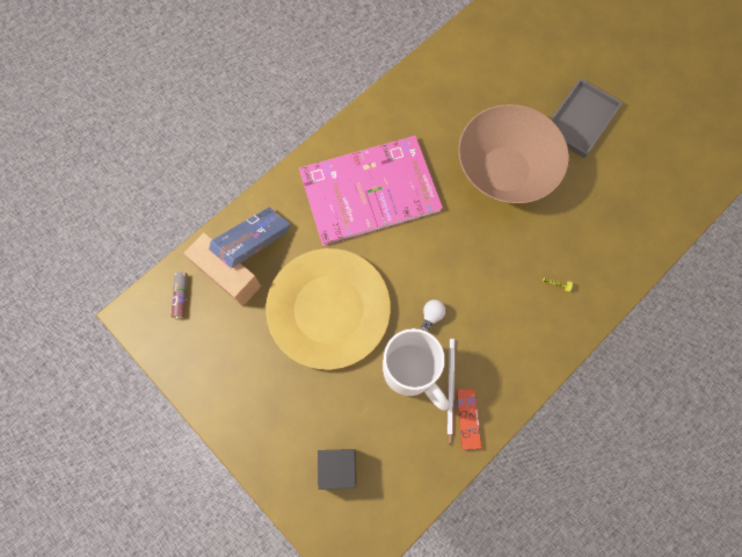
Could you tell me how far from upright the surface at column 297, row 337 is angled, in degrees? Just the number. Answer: 68
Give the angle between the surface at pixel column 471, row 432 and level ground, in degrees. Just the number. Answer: 0
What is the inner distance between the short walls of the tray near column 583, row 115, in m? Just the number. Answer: 0.11
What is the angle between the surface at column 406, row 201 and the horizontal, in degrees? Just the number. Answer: 0
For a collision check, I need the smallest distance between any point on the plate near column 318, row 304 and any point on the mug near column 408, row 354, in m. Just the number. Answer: 0.02
